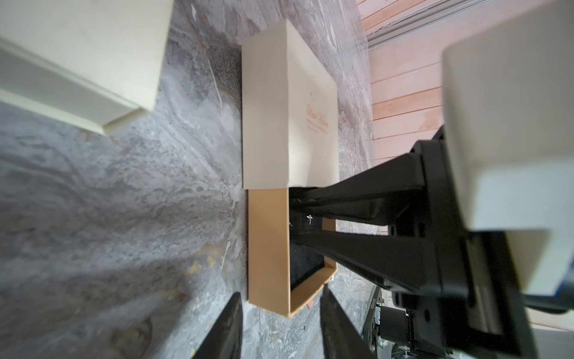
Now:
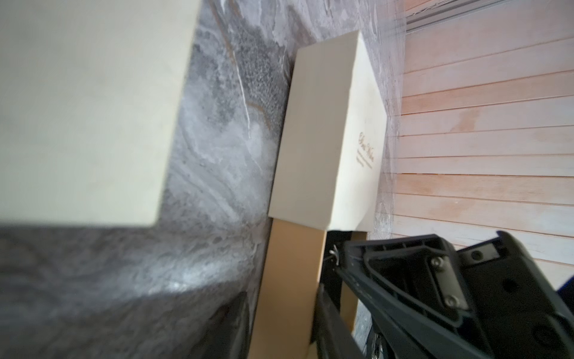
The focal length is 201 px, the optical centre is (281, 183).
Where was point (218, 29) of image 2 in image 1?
[192, 32]
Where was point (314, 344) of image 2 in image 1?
moved
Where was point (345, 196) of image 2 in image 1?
[302, 155]
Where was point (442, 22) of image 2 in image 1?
[398, 37]
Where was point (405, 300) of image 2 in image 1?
moved
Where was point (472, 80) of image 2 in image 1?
[430, 83]
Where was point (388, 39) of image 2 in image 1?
[349, 51]
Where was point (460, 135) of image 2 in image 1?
[427, 133]
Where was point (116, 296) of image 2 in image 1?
[123, 211]
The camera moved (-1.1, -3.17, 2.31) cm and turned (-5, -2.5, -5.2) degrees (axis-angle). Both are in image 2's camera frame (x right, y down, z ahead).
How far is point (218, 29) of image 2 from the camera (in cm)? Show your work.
Same point in image 1: (192, 32)
Lens distortion: small, but non-square pixels can throw off triangulation
Estimated depth ≈ 7.7 cm
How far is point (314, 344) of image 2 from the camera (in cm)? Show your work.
Same point in image 1: it moved, so can't triangulate
Estimated depth ≈ 8.9 cm
